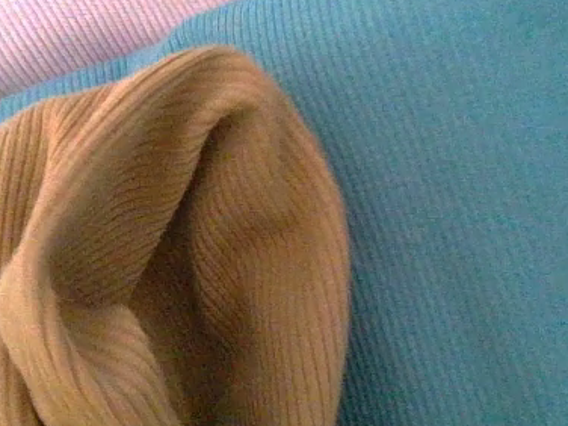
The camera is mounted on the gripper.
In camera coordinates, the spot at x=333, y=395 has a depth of 8.3 centimeters.
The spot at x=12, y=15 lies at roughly 12.0 centimeters from the camera.
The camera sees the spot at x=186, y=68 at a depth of 8.3 centimeters.
